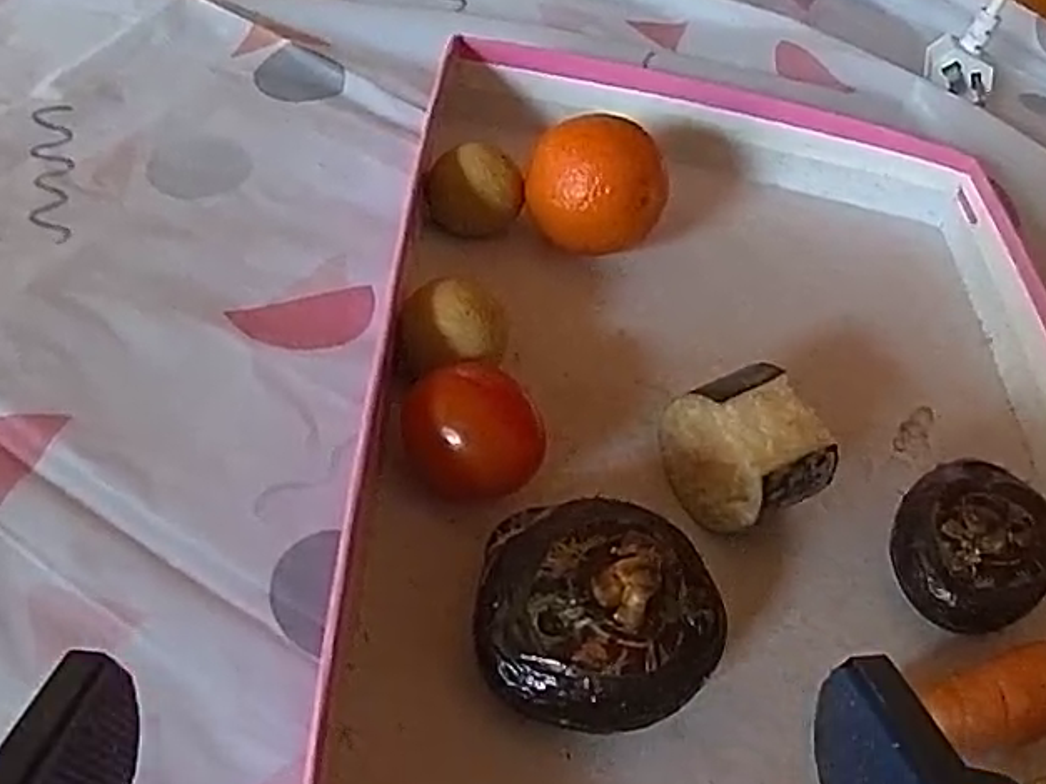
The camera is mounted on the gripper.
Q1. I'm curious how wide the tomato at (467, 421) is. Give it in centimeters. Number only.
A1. 2.8

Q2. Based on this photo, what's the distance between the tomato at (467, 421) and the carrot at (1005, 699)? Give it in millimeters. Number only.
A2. 126

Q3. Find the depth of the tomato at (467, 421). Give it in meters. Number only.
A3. 0.204

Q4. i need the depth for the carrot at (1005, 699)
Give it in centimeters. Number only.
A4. 18.4

